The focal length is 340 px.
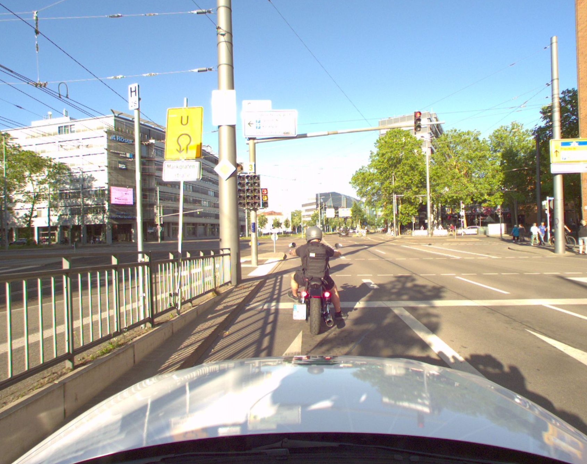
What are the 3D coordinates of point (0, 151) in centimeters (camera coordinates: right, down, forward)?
(-4326, -1185, 5142)

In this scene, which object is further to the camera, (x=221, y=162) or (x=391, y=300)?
(x=221, y=162)

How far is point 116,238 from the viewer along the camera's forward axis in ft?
240

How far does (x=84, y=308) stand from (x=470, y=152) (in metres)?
65.2

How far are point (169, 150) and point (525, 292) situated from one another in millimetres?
8155

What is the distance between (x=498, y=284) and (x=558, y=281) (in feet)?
7.08

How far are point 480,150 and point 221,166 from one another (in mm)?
66055

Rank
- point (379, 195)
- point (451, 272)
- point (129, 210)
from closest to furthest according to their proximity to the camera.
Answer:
point (451, 272)
point (379, 195)
point (129, 210)

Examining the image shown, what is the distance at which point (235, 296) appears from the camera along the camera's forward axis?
7.24m

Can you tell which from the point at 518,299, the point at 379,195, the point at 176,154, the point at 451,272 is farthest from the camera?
the point at 379,195

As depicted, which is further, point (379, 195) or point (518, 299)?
point (379, 195)

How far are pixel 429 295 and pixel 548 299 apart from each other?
2.36 metres

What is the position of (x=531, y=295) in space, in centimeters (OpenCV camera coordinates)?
(523, 137, 720)

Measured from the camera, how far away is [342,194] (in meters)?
37.2

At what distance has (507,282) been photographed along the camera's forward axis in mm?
9153

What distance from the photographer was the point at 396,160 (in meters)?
60.2

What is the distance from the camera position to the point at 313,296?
4.77 meters

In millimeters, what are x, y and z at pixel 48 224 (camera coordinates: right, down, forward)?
(-49651, -1507, 70234)

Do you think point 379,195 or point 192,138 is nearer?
point 192,138

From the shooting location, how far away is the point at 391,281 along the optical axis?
31.7 feet

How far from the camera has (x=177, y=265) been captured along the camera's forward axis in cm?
1567

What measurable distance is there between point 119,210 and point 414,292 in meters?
70.5

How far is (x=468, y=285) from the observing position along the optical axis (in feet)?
28.7
